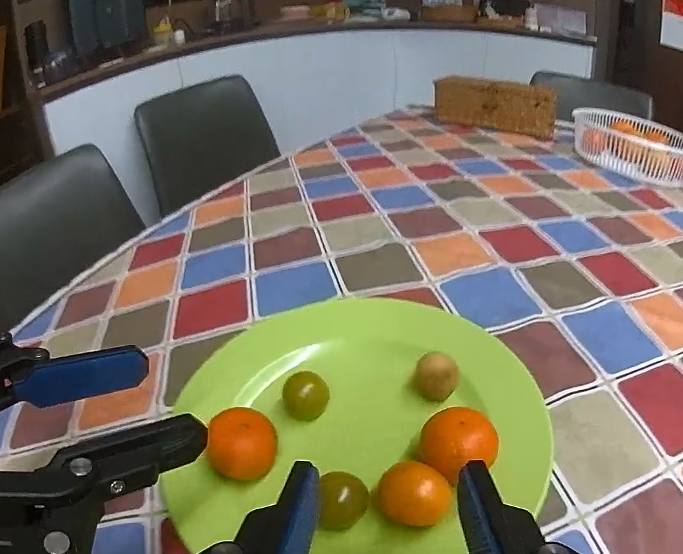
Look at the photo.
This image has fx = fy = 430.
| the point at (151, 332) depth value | 0.348 metres. |
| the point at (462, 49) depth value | 1.681 metres. |
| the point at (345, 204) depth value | 0.523 metres. |
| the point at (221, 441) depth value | 0.202 metres. |
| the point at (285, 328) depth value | 0.301 metres. |
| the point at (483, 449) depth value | 0.183 metres. |
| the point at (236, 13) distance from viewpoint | 1.427 metres. |
